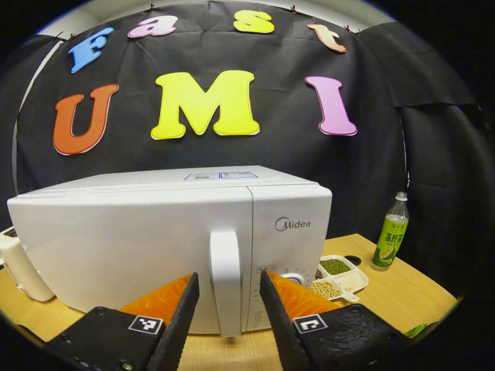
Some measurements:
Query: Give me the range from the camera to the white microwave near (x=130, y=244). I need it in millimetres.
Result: The white microwave near (x=130, y=244) appears at a camera distance of 117 millimetres.
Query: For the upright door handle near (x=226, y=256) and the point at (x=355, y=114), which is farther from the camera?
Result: Between the upright door handle near (x=226, y=256) and the point at (x=355, y=114), the one lying at greater depth is the point at (x=355, y=114).
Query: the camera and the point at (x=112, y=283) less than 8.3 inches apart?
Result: Yes.
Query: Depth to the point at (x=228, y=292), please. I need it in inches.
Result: The point at (x=228, y=292) lies at roughly 4.5 inches from the camera.
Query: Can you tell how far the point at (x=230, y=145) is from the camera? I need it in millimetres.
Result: The camera sees the point at (x=230, y=145) at a depth of 569 millimetres.
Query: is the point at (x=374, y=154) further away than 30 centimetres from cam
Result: Yes.
